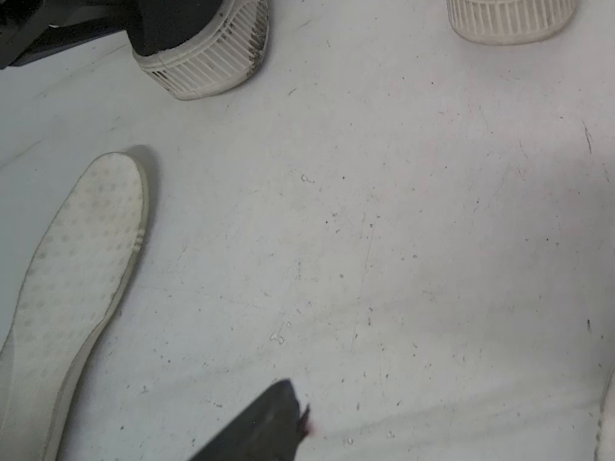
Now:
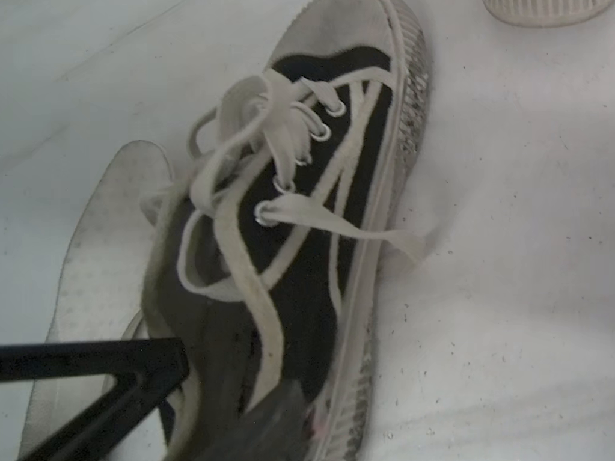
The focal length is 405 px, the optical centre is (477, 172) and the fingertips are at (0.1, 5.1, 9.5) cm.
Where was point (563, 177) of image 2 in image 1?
[523, 183]
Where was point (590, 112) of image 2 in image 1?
[548, 123]
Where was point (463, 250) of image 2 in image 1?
[427, 254]
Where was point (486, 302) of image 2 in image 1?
[448, 303]
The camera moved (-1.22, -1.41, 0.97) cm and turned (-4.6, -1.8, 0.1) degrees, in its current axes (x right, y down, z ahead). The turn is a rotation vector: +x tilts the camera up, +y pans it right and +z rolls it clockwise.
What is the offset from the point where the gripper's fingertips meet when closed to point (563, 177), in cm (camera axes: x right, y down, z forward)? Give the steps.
Match in image 1: (523, 183)
Lens distortion: small
Without the rotation = (523, 183) rotated by (4.6, 1.8, -0.1) degrees = (536, 150)
Parallax in x = 536 - 563 = -27 px
Pixels from centre = 536 - 477 = 59 px
Depth = (focal length * move right - pixels from centre * move ahead) / parallax = (405 * (-1.22) - 59 * 0.97) / (-27) = (-494.1 - 57.23) / (-27) = -551.33 / (-27) = 20.4 cm
Right of the camera = (x - centre x) * depth / focal length = (563 - 477) * 20.4 / 405 = 4.3 cm
Down from the camera = (y - centre y) * depth / focal length = (177 - 172) * 20.4 / 405 = 0.3 cm
Offset = (right, down, depth) - fingertips = (4.3, 0.3, 20.4) - (0.1, 5.1, 9.5) = (4.2, -4.8, 10.9) cm
Between the fingers? no
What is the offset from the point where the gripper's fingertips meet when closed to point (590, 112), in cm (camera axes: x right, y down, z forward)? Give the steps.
Match in image 1: (548, 123)
Lens distortion: small
Without the rotation = (548, 123) rotated by (4.6, 1.8, -0.1) degrees = (562, 89)
Parallax in x = 562 - 590 = -28 px
Pixels from centre = 562 - 477 = 85 px
Depth = (focal length * move right - pixels from centre * move ahead) / parallax = (405 * (-1.22) - 85 * 0.97) / (-28) = (-494.1 - 82.45) / (-28) = -576.55 / (-28) = 20.6 cm
Right of the camera ≈ 5.8 cm
Down from the camera ≈ -2.9 cm
Offset = (right, down, depth) - fingertips = (5.8, -2.9, 20.6) - (0.1, 5.1, 9.5) = (5.7, -8.0, 11.1) cm
Between the fingers? no
